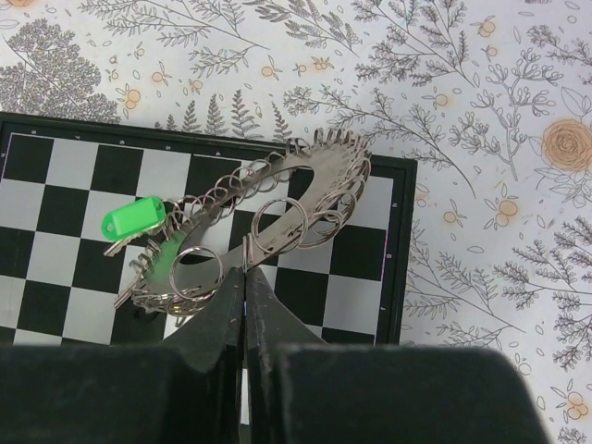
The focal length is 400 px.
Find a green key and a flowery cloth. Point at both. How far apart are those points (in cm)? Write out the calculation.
Green key: at (139, 216), depth ≈ 27.4 cm
Flowery cloth: at (482, 87), depth ≈ 30.1 cm
Offset in the image plane ≈ 27.1 cm
Depth offset = 30.1 − 27.4 = 2.7 cm
Distance = √(offset in the image plane² + depth offset²) = √(27.1² + 2.7²) = 27.2 cm
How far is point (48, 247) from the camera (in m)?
0.29
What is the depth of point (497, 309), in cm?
28.2
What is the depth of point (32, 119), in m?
0.30
